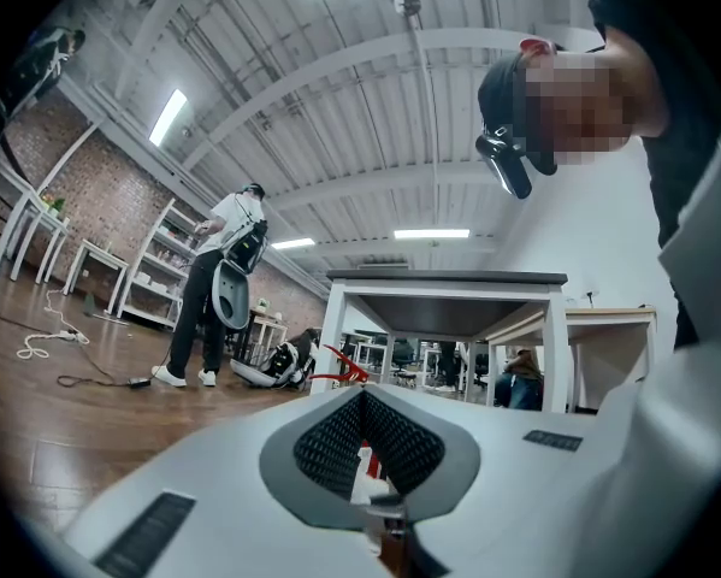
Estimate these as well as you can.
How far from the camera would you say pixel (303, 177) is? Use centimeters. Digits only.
274.9
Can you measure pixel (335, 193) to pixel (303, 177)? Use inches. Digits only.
26.8
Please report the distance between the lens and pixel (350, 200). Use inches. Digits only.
124.3
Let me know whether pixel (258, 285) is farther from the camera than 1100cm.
Nope
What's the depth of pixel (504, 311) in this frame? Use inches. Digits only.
26.1
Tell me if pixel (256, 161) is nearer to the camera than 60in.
Nope
